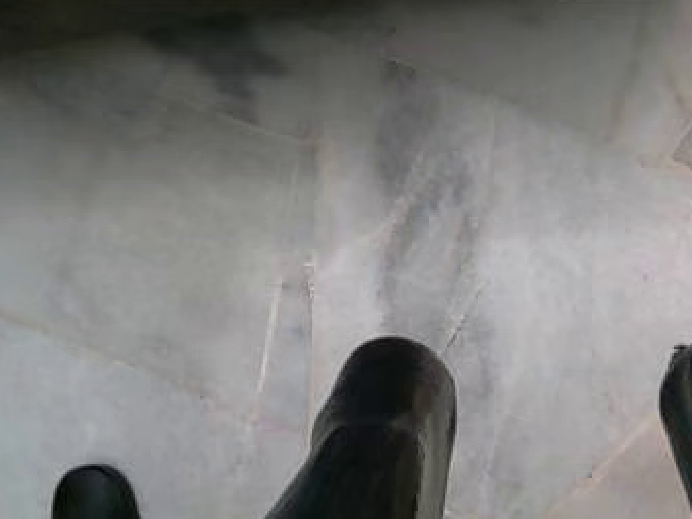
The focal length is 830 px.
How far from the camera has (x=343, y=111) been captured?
2.381 feet

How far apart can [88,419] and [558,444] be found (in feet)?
1.29

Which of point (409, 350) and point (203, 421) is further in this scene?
point (203, 421)

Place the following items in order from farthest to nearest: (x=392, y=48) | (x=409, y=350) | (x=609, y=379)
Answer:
(x=392, y=48) > (x=609, y=379) > (x=409, y=350)

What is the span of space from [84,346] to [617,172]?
0.47m

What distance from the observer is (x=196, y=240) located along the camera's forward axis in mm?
727

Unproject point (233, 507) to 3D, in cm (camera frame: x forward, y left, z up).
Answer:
(66.6, 9.0, -20.1)

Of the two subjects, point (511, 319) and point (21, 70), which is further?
point (21, 70)

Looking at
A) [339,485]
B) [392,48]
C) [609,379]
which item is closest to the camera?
[339,485]

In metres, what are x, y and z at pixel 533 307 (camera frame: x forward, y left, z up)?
(0.654, -0.152, -0.039)

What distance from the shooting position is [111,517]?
2.157 ft

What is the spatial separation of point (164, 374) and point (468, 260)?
27.3cm

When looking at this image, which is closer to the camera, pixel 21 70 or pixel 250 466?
pixel 250 466

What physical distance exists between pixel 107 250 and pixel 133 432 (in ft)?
0.53

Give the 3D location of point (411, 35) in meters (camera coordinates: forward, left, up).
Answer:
(0.728, -0.058, 0.195)

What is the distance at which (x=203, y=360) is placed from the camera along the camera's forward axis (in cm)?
70.1

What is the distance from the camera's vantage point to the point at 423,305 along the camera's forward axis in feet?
2.21

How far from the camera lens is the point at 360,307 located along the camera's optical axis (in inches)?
26.92

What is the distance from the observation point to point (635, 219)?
652mm

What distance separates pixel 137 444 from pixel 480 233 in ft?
1.10

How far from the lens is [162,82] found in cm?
76.8

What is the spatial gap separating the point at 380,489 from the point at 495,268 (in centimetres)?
61.2

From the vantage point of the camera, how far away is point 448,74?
714 millimetres
